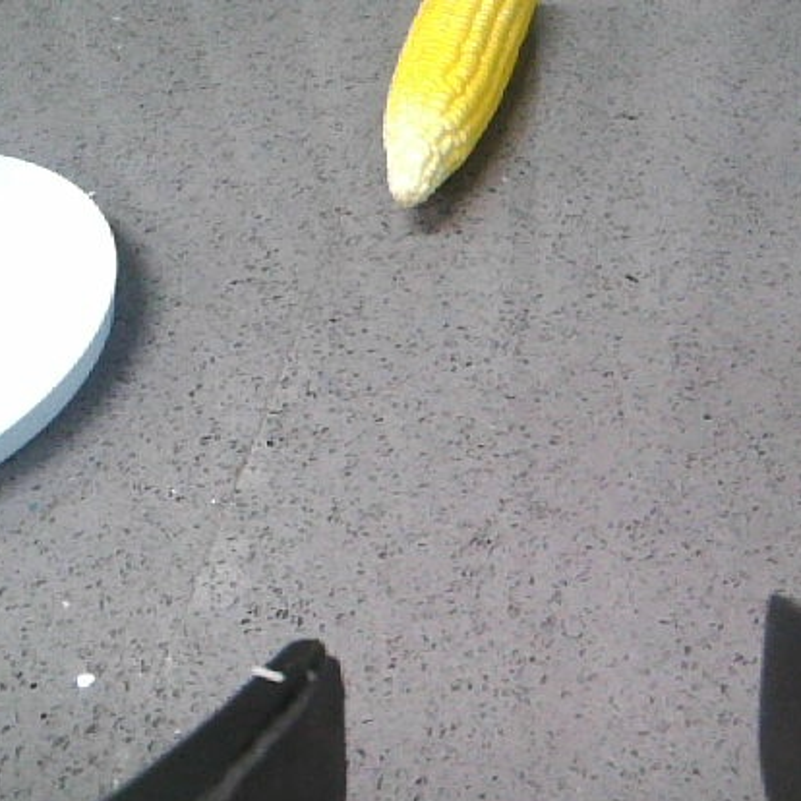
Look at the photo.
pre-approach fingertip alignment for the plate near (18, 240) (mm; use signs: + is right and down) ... (-211, -12)
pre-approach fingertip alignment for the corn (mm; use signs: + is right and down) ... (-38, -85)
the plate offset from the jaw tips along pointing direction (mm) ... 285
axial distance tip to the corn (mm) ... 336
